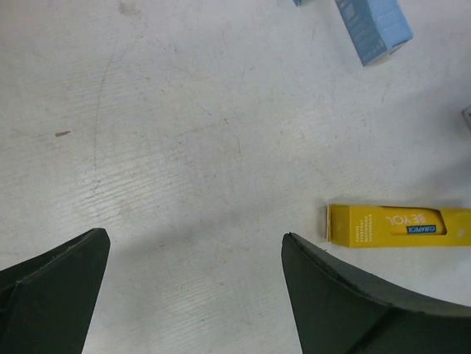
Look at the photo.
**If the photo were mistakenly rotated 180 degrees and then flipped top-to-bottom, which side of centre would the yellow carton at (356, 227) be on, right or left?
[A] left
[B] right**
[A]

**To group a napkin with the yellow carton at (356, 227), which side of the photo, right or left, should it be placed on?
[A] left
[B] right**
[B]

